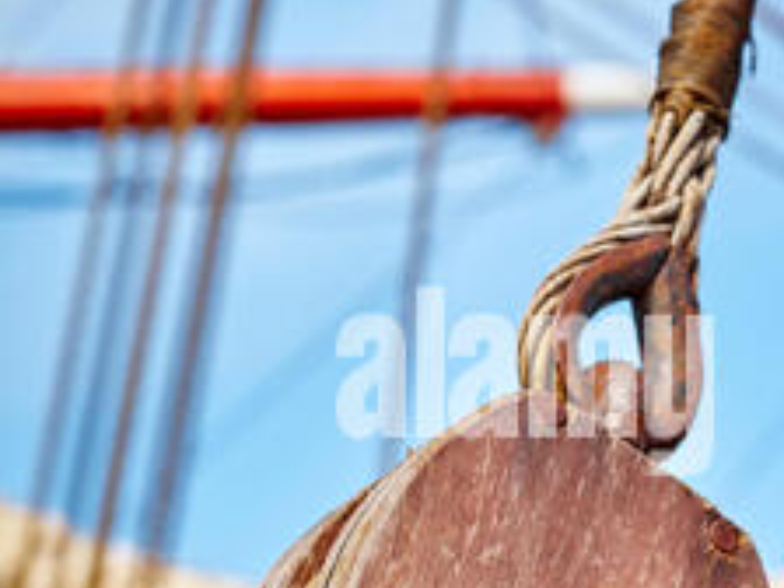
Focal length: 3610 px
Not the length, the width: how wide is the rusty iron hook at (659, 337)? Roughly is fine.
roughly 5 centimeters
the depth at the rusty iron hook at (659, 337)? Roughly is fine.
Maybe 125 centimeters.
